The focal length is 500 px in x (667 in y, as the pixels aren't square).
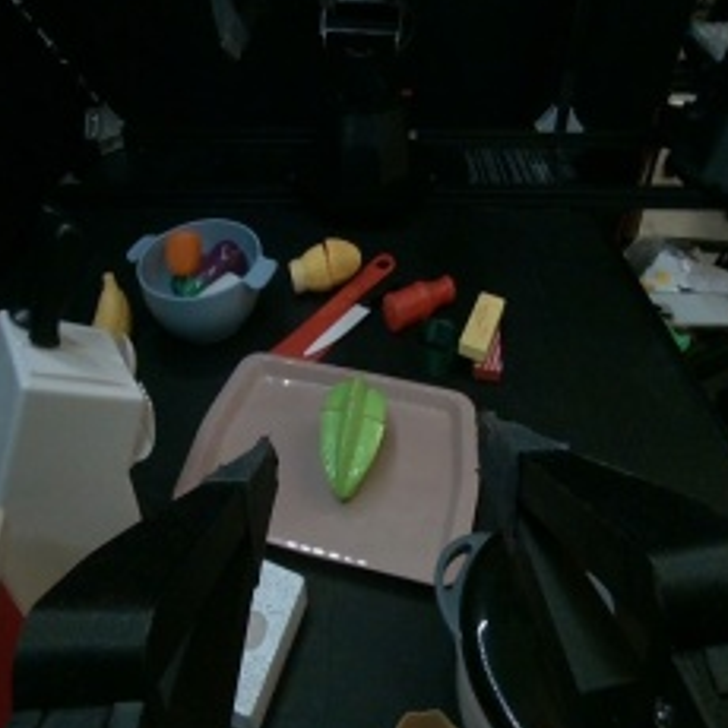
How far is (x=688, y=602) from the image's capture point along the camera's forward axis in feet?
0.231

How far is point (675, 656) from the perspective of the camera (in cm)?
7.0

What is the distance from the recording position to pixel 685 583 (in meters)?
0.071

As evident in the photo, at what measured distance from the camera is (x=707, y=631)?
0.231ft

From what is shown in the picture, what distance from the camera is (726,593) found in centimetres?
7.1
